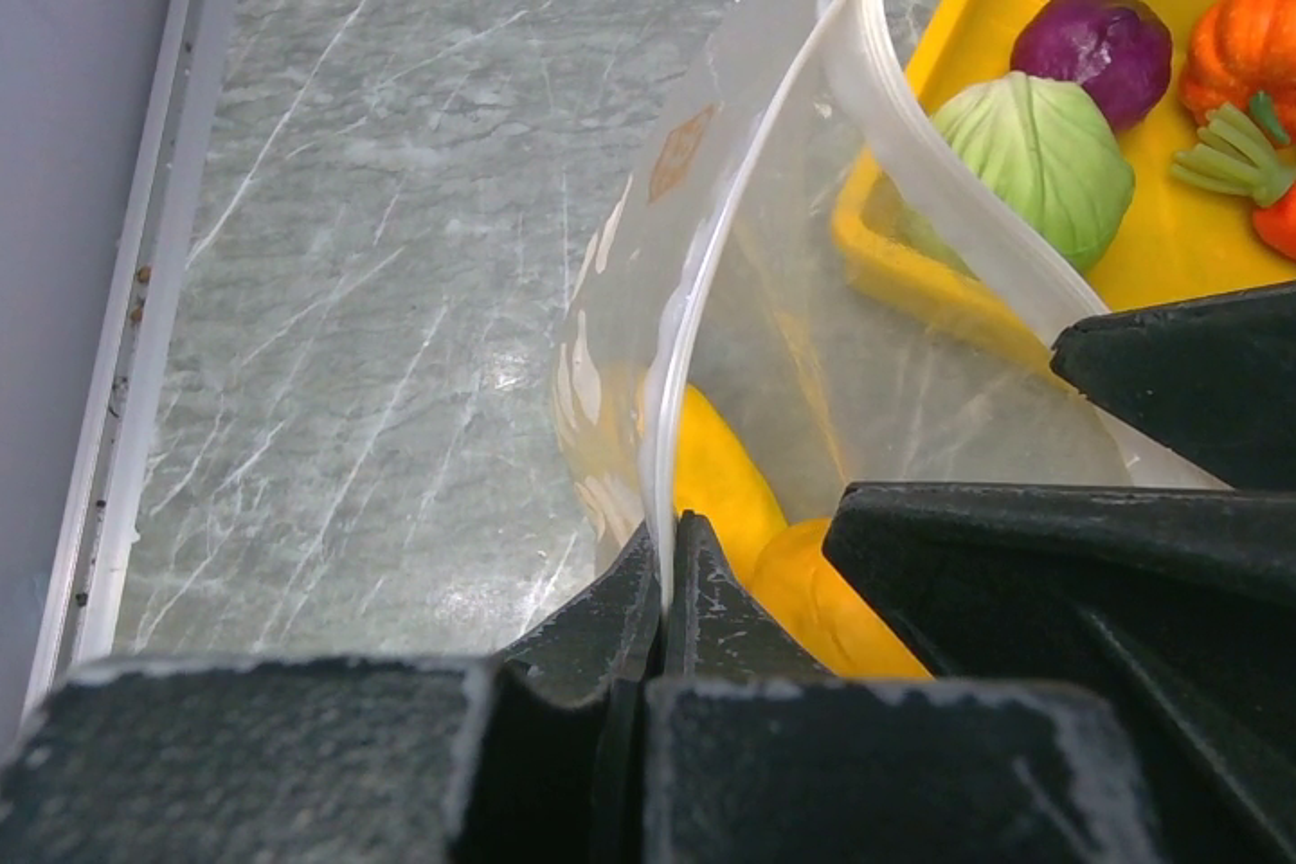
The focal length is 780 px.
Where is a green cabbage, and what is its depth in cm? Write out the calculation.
Position in the image: (1021, 125)
Endpoints: (980, 85), (1121, 219)
Apparent size = sqrt((1121 - 980)^2 + (219 - 85)^2) = 195 px
Actual size ≈ 8.3 cm
Distance = focal length * actual size / apparent size = 780 * 8.3 / 195 = 33.2 cm
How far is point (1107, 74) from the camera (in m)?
0.369
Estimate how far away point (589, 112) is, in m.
0.412
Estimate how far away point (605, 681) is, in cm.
7.1
